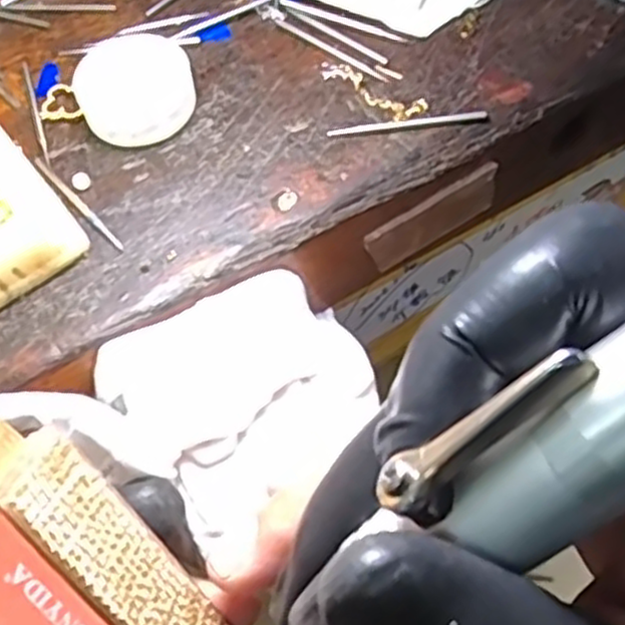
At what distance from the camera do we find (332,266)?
0.742ft

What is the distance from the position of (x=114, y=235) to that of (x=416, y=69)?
100mm

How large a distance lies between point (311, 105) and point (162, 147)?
0.146 ft

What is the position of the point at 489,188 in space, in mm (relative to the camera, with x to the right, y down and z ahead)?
(52, -37, 229)

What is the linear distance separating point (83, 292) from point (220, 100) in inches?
2.82

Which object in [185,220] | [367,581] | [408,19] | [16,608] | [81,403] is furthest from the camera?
[408,19]

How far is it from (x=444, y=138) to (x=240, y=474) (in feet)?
0.348

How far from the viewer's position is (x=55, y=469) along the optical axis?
14.8cm

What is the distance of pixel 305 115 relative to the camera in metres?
0.222

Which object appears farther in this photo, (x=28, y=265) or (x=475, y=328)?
(x=28, y=265)

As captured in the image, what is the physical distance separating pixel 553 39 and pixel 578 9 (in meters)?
0.015

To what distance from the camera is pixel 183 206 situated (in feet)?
0.683

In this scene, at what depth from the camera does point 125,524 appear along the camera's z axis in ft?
0.520

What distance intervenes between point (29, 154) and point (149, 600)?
0.420ft

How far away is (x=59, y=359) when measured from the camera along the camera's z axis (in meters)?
0.188

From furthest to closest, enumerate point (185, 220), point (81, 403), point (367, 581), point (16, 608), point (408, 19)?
point (408, 19)
point (185, 220)
point (81, 403)
point (16, 608)
point (367, 581)

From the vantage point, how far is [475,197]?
23.1cm

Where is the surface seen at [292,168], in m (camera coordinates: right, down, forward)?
(-0.005, -0.040, 0.212)

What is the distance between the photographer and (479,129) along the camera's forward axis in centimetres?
21.6

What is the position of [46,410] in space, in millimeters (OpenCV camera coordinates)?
(-59, 22, 173)

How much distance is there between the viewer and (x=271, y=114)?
0.222 m

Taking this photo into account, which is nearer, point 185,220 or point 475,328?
point 475,328

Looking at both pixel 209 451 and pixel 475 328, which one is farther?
pixel 209 451
